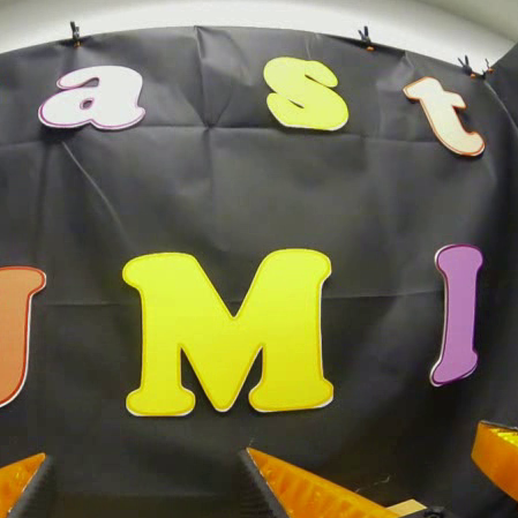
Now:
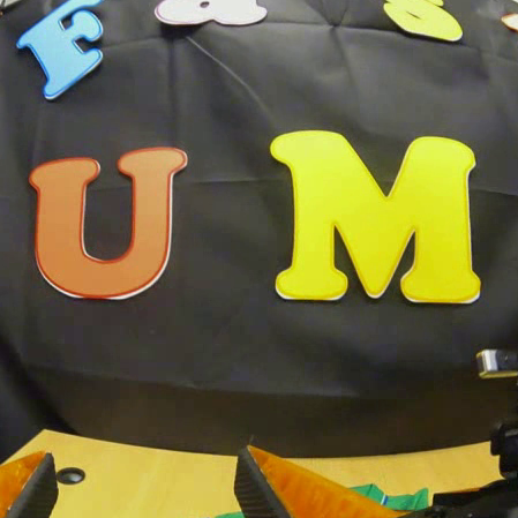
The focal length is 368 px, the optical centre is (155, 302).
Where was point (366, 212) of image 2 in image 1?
[213, 334]
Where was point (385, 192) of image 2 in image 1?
[233, 312]
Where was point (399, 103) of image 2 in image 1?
[258, 214]
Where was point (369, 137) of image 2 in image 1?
[222, 255]
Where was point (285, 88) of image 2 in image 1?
[144, 204]
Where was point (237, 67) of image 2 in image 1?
[102, 180]
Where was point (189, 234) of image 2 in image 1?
[43, 353]
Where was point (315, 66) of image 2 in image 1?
[178, 178]
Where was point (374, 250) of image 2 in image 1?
[221, 369]
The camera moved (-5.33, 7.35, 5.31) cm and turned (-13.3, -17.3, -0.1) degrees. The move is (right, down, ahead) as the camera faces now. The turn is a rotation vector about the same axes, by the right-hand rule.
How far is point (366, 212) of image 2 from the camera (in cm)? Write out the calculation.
Match in image 1: (213, 334)
Lens distortion: too large to triangulate
Depth ≈ 46.3 cm
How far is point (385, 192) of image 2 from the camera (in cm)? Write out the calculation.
Match in image 1: (233, 312)
Lens distortion: too large to triangulate
Depth ≈ 45.0 cm
